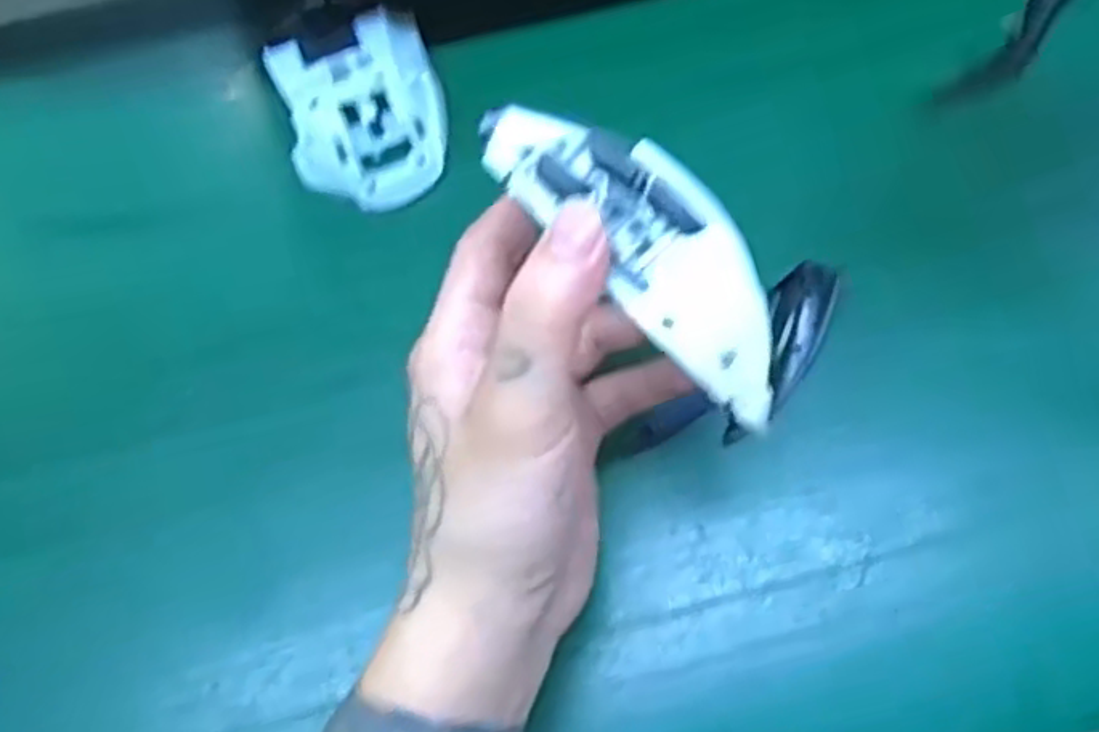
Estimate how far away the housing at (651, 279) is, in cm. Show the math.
Opposite edges: (484, 116), (772, 412)
Physical size ≈ 10.8 cm
Size in the image = √((772 - 484)² + (412 - 116)²) = 413 px
Focal length ≈ 950 px
Distance = focal length × physical size / size in the image = 950 × 10.8 / 413 = 24.8 cm
